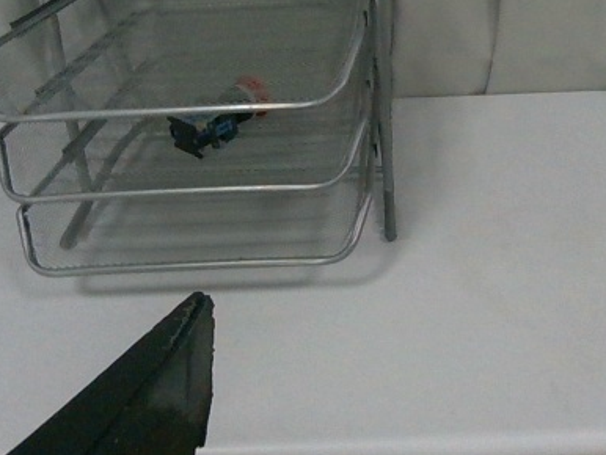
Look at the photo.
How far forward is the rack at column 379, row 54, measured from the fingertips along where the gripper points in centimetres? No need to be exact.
42
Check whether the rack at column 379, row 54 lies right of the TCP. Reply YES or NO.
NO
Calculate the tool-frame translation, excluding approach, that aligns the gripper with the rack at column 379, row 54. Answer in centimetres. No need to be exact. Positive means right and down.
-2, 12
